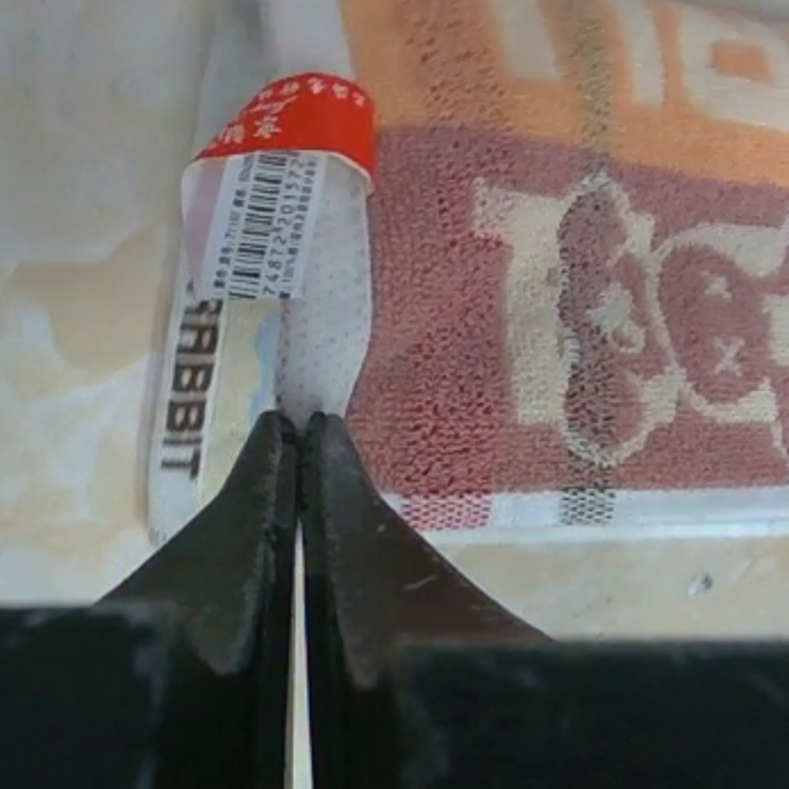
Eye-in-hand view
Operator: how long is the tag at 296,142
Give it in centimetres. Just the number.
Robot: 4.1
Operator: how wide the tag at 296,142 is? Give it in centimetres. Just the number.
Robot: 2.0
Operator: depth of the tag at 296,142
Give it in centimetres. Just the number.
Robot: 14.6
Operator: How far is the tag at 296,142 away from the towel at 765,278? Give it in centimetres. Just the number.
Robot: 11.6
Operator: What's the camera's distance to the towel at 765,278? Give it in centimetres. Just the number.
Robot: 20.5
